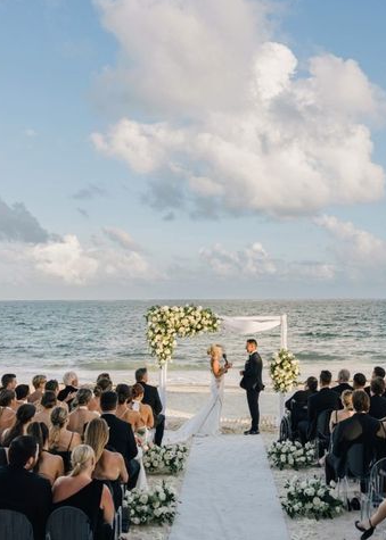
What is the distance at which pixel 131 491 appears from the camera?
304 inches

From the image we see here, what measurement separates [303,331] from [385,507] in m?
52.4

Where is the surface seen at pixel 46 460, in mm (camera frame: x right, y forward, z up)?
(-1301, 5767, -1702)

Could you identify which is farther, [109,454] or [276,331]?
[276,331]

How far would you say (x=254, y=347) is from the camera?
41.8ft

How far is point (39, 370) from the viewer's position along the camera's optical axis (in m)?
34.9

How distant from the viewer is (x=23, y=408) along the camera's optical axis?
6.44 m

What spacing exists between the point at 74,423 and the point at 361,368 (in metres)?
26.3

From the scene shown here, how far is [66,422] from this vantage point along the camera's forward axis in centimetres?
666

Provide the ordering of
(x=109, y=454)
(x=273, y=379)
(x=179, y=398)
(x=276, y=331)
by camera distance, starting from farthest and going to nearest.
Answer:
(x=276, y=331) → (x=179, y=398) → (x=273, y=379) → (x=109, y=454)

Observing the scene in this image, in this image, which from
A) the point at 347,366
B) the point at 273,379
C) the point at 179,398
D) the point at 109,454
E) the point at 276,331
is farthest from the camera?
the point at 276,331

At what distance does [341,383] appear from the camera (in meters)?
10.0

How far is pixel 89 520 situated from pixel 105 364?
30.9 metres

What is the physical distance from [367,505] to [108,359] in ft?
112

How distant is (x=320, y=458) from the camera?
10.3 meters

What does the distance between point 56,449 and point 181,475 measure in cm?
354

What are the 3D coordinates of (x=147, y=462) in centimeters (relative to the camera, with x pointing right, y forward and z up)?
(-70, 993, -297)

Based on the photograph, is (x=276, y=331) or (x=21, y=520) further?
(x=276, y=331)

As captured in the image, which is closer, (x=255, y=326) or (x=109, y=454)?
(x=109, y=454)

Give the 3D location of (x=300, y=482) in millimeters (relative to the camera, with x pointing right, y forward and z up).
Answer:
(1330, 7927, -2650)

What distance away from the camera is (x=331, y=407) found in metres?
9.52

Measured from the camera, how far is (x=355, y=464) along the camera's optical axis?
7.53 meters

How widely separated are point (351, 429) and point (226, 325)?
6.68m
